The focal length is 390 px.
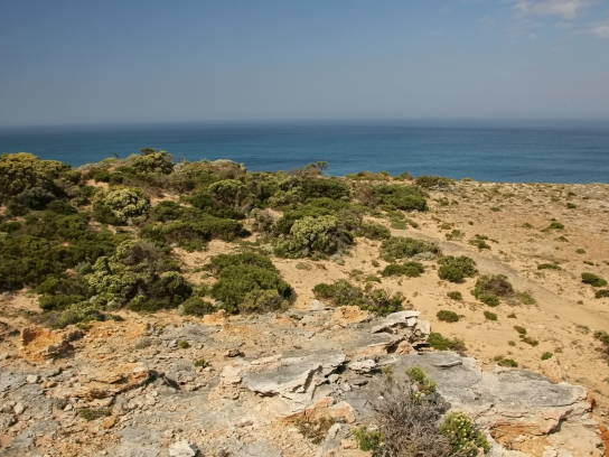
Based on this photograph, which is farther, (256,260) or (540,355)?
(256,260)

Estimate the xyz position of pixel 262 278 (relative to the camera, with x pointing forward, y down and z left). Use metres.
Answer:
(16.94, 2.16, 1.82)

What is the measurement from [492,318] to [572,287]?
673cm

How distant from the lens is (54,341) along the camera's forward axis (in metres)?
10.0

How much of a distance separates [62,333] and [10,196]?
57.8 feet

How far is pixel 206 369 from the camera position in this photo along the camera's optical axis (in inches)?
391

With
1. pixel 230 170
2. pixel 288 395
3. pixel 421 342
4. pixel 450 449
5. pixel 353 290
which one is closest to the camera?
pixel 450 449

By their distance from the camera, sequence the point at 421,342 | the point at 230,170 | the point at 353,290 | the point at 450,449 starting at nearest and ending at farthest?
the point at 450,449, the point at 421,342, the point at 353,290, the point at 230,170

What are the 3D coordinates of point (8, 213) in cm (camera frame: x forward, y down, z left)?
(2147, -84, 1644)

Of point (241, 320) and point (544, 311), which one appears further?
point (544, 311)

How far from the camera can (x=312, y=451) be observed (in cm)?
741

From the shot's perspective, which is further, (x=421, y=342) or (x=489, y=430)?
(x=421, y=342)

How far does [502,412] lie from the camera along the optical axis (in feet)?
27.5

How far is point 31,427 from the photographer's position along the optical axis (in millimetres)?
7492

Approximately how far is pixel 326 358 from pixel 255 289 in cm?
668

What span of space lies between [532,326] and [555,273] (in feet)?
23.3

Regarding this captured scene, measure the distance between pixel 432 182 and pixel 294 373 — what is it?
3476 cm

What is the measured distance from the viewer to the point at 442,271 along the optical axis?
1978 centimetres

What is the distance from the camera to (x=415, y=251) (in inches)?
886

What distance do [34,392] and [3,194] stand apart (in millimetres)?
20305

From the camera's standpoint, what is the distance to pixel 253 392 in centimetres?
879

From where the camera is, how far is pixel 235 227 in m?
23.3

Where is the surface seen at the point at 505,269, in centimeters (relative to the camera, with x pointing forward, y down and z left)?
(2132, 220, -1083)
